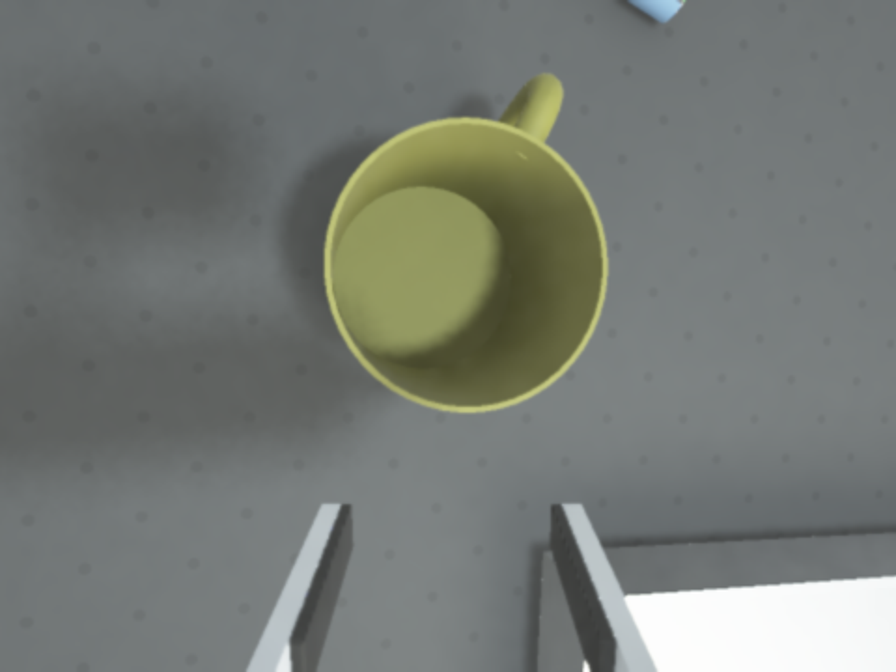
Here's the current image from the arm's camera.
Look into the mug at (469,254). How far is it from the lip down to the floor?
3 in.
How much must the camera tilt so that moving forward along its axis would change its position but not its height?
77°.
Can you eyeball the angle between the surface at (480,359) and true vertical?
4°.
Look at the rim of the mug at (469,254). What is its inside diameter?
3 in.
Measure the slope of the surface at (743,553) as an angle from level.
90°.
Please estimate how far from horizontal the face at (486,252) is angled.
0°.
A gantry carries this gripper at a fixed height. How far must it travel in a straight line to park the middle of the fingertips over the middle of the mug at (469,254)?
2 in.
